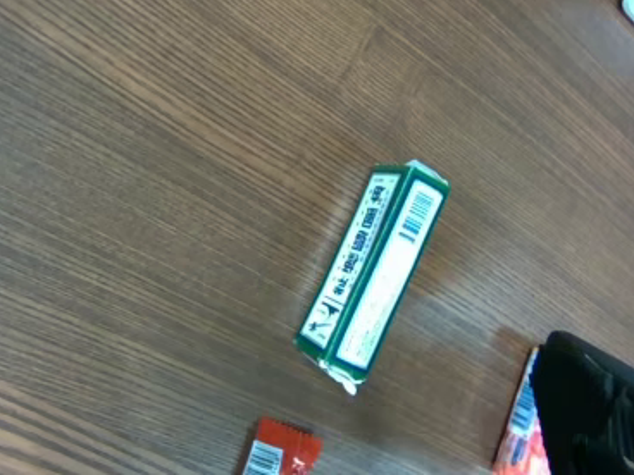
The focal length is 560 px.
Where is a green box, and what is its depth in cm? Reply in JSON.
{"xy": [345, 327], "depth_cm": 23.6}
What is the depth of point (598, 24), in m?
0.337
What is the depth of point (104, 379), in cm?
23.0
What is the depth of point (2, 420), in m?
0.216
